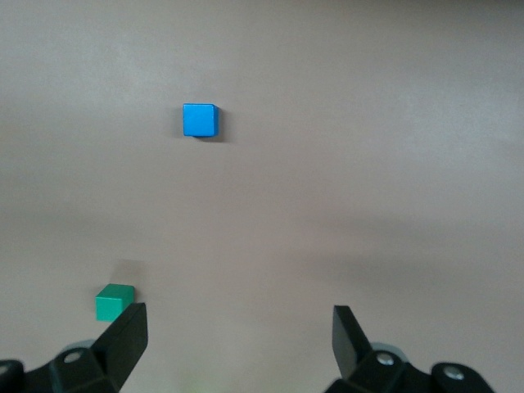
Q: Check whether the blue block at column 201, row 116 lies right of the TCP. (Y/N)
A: N
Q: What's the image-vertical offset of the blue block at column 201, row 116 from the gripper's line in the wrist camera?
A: 14.7 centimeters up.
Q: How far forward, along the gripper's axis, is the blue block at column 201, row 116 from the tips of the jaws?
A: 35.3 centimeters.
